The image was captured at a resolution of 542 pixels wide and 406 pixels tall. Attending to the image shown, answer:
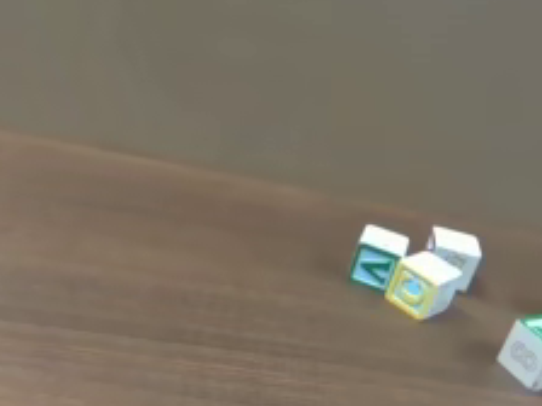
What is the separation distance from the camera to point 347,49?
602mm

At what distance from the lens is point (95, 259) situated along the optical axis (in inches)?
18.44

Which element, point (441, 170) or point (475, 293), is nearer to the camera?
point (475, 293)

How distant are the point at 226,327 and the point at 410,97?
0.889 feet

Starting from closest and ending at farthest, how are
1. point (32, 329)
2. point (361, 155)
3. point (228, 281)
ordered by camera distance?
point (32, 329), point (228, 281), point (361, 155)

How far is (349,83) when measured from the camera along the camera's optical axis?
615mm

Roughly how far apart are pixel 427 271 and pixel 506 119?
194mm

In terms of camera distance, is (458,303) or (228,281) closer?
(228,281)

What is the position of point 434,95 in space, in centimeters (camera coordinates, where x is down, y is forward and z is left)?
(-8.1, 62.5, -12.2)

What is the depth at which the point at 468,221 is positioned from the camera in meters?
0.663

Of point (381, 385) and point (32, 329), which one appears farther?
point (381, 385)

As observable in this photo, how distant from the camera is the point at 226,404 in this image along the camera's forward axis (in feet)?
1.249

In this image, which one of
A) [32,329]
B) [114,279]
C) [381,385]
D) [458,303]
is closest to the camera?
[32,329]

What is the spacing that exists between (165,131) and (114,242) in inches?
5.99

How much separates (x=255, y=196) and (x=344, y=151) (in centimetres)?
8.5

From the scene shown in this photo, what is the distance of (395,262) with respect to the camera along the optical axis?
1.672 feet

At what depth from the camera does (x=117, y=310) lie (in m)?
0.427

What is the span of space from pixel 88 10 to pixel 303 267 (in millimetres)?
245

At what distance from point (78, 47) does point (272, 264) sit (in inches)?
8.82

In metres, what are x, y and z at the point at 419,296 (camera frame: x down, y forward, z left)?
(0.059, 0.500, -0.091)

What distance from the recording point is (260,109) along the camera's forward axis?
0.618 metres

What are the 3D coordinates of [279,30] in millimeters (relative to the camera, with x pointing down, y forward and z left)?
(-127, 593, -4)

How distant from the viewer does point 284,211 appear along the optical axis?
0.598m
